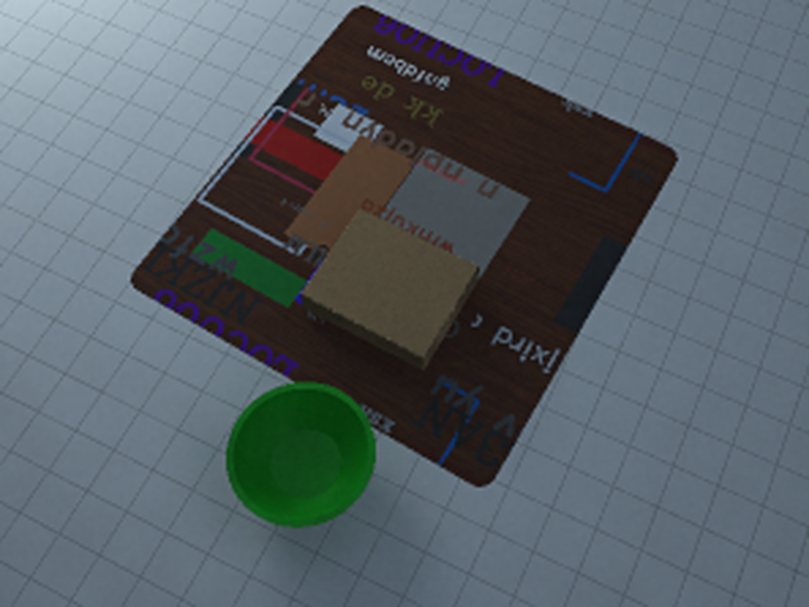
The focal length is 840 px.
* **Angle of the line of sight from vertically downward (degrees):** 26 deg
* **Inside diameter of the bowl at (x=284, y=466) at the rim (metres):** 0.08 metres
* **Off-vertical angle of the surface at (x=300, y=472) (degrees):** 90 deg
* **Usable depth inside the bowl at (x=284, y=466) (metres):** 0.02 metres
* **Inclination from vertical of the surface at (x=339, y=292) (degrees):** 89 deg
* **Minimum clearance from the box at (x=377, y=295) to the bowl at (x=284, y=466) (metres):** 0.05 metres
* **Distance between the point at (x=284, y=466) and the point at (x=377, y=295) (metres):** 0.12 metres
